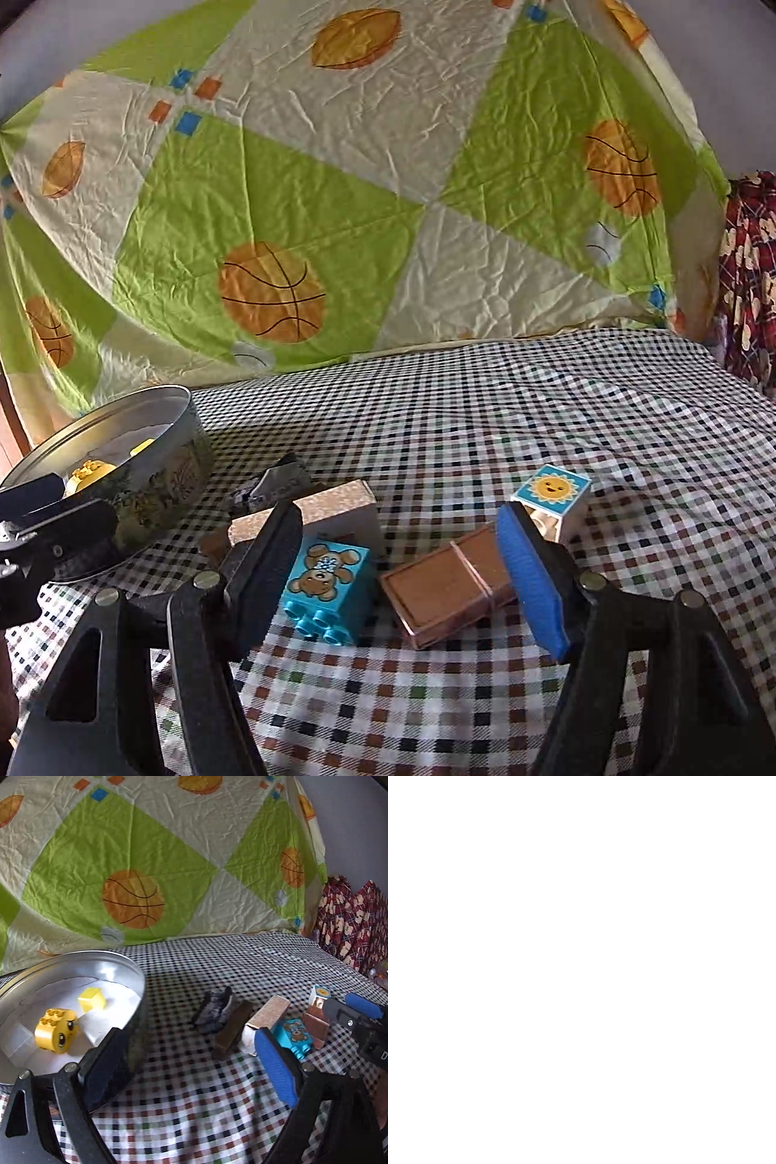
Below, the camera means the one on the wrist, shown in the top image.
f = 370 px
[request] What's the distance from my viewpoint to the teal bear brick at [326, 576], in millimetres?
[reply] about 148 mm
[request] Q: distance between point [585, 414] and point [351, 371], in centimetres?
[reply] about 32.4 cm
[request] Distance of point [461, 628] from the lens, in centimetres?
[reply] about 13.9 cm
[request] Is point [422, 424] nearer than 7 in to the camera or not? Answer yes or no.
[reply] no
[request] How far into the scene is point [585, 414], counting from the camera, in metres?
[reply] about 0.297 m
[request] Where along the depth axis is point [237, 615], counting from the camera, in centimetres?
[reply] about 6.4 cm
